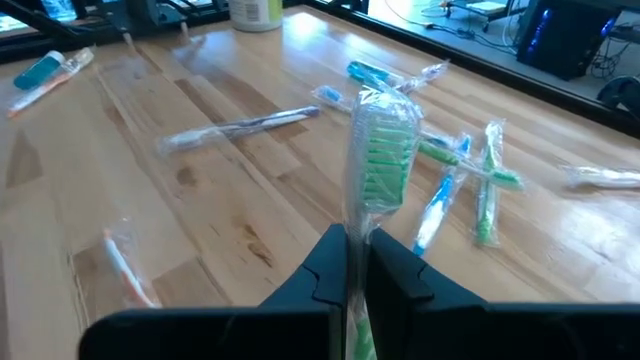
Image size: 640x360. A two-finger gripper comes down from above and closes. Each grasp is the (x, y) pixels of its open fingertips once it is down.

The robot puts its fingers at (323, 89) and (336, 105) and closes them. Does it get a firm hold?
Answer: No

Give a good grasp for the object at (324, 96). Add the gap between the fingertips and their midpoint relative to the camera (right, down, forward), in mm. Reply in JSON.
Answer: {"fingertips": [[313, 105], [338, 88]], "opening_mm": 62, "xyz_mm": [0, -117, 460]}

